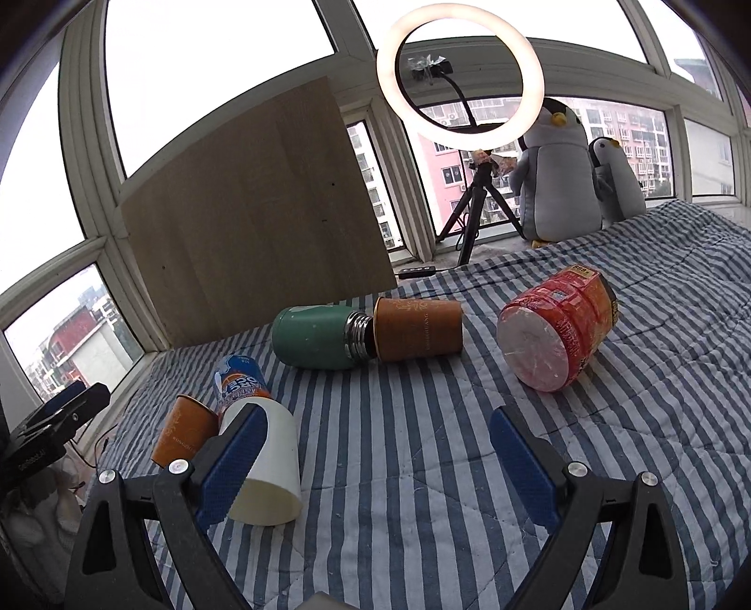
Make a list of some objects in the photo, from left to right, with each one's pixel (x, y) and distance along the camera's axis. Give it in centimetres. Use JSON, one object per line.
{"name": "brown paper cup", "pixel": [189, 424], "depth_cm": 24.8}
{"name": "blue can", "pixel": [237, 377], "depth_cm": 28.2}
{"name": "white paper cup", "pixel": [270, 494], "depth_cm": 16.6}
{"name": "wooden board", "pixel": [270, 211], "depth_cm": 46.1}
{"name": "green thermos bottle", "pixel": [330, 337], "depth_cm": 31.0}
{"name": "brown paper cup", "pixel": [404, 329], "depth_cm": 28.2}
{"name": "black tripod", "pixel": [481, 183], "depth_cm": 42.4}
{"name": "red plastic canister", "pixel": [547, 334], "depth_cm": 18.5}
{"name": "gray penguin plush toy", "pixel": [553, 179], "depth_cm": 41.0}

